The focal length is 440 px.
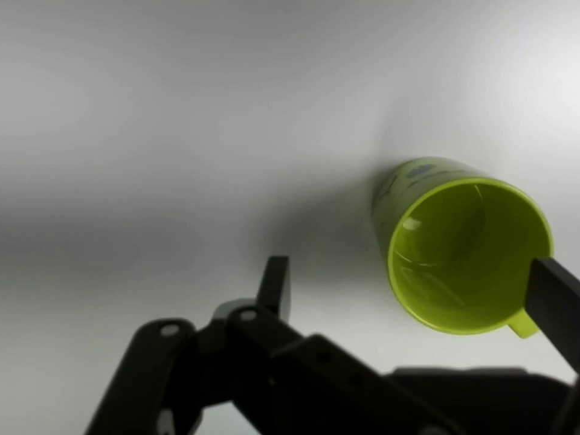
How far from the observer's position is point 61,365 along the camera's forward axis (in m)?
0.376

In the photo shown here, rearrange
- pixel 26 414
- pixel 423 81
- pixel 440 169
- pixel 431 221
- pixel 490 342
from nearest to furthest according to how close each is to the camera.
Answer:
1. pixel 440 169
2. pixel 423 81
3. pixel 431 221
4. pixel 490 342
5. pixel 26 414

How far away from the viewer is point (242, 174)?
318mm

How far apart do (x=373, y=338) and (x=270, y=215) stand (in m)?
0.127

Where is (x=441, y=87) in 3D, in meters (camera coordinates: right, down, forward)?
(0.101, -0.087, 0.288)

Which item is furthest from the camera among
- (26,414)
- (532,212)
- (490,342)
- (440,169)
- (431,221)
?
(26,414)

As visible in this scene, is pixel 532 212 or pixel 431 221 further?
pixel 431 221

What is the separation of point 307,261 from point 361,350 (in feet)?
0.283

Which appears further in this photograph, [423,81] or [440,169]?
[423,81]

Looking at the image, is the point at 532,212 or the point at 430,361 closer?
the point at 532,212

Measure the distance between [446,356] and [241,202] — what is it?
0.658 ft

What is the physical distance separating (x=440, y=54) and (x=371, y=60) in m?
0.045

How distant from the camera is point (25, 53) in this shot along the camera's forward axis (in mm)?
310

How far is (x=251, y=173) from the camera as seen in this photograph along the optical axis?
0.317 metres

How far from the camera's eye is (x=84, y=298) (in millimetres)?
357

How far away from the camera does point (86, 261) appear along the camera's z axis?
348 mm

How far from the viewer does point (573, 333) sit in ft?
0.410

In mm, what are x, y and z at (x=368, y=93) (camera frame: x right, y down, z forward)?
(53, -83, 294)

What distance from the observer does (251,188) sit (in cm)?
32.0

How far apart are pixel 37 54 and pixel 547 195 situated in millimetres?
360

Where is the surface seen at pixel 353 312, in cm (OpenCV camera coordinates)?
(4.9, 7.4, 34.0)

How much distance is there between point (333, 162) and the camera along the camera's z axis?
309mm
